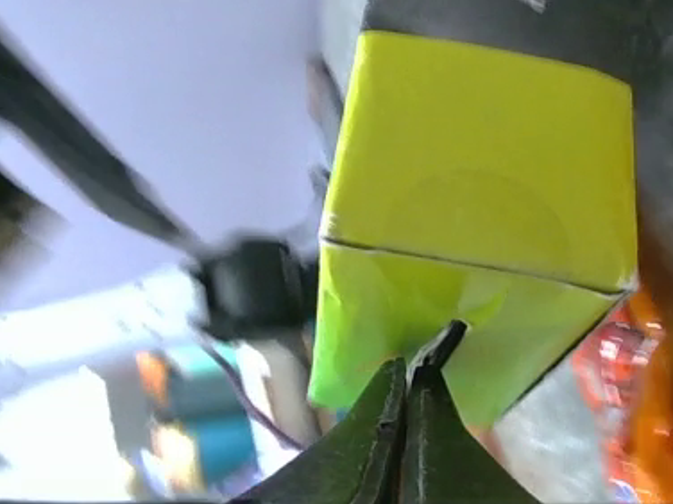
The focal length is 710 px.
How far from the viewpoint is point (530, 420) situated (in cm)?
34.3

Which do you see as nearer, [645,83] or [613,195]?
[613,195]

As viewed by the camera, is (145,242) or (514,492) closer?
(514,492)

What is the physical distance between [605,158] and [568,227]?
1.6 cm

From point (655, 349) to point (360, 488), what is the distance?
0.147 m

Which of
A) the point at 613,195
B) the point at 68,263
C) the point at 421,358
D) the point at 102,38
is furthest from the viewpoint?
the point at 68,263

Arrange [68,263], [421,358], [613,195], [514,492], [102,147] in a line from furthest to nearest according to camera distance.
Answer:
[68,263] > [102,147] > [421,358] > [613,195] > [514,492]

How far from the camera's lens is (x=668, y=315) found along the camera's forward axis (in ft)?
0.696

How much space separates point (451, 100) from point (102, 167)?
0.170m

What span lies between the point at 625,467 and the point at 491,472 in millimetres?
123

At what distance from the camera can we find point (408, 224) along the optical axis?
11.2 cm

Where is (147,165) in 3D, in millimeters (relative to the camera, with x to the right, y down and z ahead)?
(-213, -98, 851)

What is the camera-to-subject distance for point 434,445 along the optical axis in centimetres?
9.4

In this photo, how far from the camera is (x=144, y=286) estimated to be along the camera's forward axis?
59.1cm

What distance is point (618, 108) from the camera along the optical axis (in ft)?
0.396

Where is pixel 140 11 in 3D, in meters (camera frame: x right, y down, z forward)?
(-0.187, -0.233, 0.727)

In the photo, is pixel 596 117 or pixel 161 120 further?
pixel 161 120

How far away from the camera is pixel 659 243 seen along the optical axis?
0.212 m

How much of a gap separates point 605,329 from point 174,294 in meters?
0.417

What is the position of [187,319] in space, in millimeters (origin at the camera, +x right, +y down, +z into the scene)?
(-114, 53, 566)

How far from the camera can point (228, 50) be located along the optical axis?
773 mm

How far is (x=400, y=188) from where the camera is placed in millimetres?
114

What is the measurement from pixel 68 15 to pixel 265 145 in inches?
9.67
